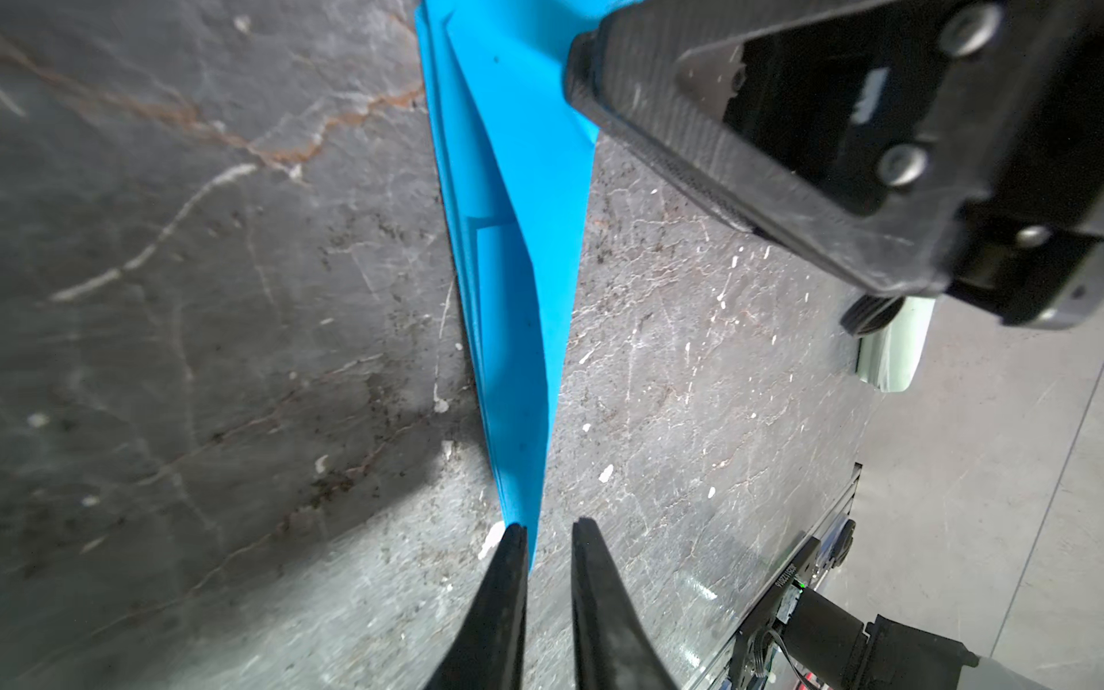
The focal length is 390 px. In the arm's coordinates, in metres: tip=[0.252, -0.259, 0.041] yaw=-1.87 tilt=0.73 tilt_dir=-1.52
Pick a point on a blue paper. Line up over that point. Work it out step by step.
Blue paper: at (512, 137)
Where the gripper would land: (482, 489)
Offset right in the picture ~ 0.008 m
Offset up in the picture ~ 0.092 m
Picture right, in the arm's axes = (cos(yaw), sin(yaw)) = (cos(-1.87), sin(-1.87)) = (-0.295, -0.956)
Picture up, in the arm's axes = (-sin(yaw), cos(yaw)) = (0.956, -0.295)
Move = offset right * picture right + offset up * picture up = 0.008 * (-0.295, -0.956) + 0.092 * (0.956, -0.295) = (0.086, -0.035) m
New position = tip + move = (0.252, -0.259) + (0.086, -0.035) = (0.338, -0.294) m
Length of the move = sqrt(0.086**2 + (-0.035)**2) = 0.093 m
Lined up already (within 0.02 m)? 0.093 >= 0.02, so no
